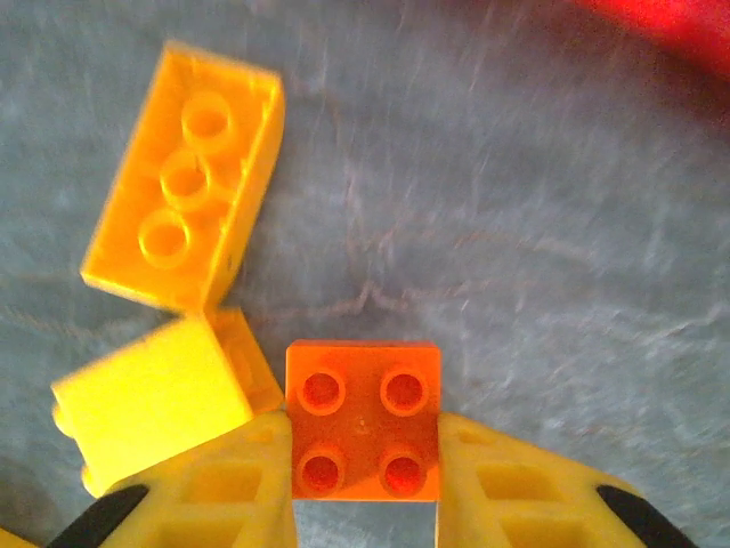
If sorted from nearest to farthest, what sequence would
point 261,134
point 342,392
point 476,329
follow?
point 342,392 < point 261,134 < point 476,329

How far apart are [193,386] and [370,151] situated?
0.272 feet

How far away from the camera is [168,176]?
11.4 centimetres

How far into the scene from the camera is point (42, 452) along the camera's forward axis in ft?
0.426

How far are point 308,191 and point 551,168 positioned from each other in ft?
0.246

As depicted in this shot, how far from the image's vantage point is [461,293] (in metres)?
0.134

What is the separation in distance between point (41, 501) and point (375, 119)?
0.493 feet

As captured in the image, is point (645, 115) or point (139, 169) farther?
point (645, 115)

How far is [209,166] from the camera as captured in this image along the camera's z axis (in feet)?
0.377

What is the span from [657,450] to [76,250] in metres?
0.184

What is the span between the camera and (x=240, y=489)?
0.236 feet

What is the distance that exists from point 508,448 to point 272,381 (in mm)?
72

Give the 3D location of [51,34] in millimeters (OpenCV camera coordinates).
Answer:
(-100, -74, 139)

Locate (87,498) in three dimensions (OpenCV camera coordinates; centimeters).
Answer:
(-8.2, 6.7, 12.9)

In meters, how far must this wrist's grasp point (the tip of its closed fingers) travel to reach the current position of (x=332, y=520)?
0.053

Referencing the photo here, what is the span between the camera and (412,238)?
0.135 meters

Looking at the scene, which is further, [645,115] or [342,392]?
[645,115]

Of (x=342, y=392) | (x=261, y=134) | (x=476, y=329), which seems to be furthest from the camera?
(x=476, y=329)

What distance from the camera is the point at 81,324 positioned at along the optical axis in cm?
13.2

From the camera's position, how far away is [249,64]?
138mm

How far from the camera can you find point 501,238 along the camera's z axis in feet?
0.444

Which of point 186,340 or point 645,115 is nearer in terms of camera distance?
point 186,340

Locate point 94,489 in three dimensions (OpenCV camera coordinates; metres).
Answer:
(-0.064, 0.051, 0.102)

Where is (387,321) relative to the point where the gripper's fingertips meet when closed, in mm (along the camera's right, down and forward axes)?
(5, -20, 40)

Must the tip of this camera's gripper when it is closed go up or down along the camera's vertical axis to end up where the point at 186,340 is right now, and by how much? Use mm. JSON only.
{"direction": "up", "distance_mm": 19}

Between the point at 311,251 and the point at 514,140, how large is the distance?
71 mm

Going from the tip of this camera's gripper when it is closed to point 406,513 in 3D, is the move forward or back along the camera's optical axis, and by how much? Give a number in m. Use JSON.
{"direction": "forward", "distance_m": 0.036}
